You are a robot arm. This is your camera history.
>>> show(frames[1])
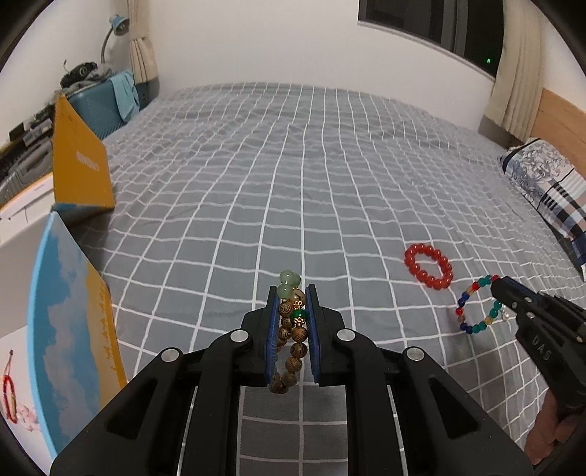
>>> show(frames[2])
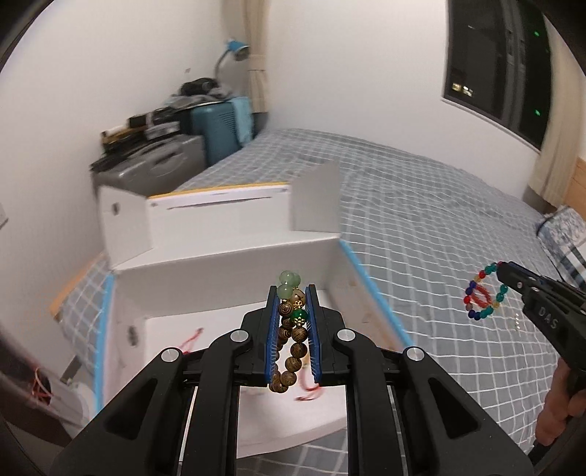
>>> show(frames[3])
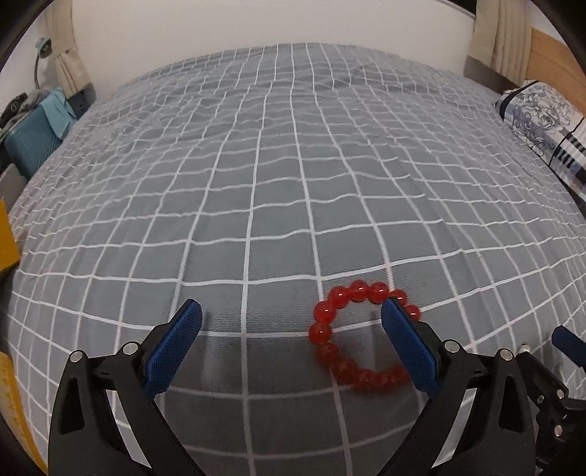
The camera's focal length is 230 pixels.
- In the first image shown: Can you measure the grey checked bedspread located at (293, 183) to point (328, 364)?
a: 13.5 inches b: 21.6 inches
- a
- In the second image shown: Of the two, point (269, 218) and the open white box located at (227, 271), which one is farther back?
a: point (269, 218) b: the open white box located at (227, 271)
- a
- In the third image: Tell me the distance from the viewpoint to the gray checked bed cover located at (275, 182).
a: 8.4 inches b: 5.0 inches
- a
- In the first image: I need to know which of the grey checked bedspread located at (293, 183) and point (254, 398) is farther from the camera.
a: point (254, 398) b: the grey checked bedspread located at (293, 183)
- b
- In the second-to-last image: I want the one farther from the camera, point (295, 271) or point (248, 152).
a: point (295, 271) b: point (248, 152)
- b
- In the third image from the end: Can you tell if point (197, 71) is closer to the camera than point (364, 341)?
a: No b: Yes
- a
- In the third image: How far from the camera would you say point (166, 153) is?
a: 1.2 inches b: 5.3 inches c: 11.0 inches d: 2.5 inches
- c
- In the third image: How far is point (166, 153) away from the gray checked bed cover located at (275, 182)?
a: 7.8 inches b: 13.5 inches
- a
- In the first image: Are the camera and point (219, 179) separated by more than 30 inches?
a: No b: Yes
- a
